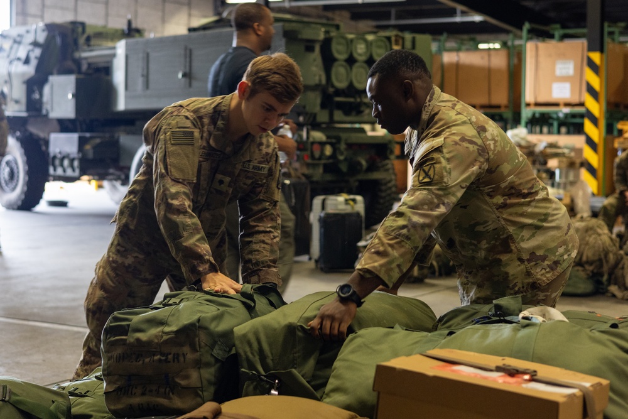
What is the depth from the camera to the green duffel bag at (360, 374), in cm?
206.4
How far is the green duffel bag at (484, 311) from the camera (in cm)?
228.6
